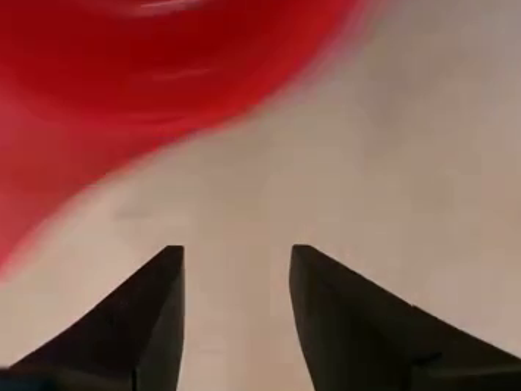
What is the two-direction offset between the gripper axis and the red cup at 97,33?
39mm to the left; 50mm up.
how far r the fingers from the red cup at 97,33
Approximately 75mm.
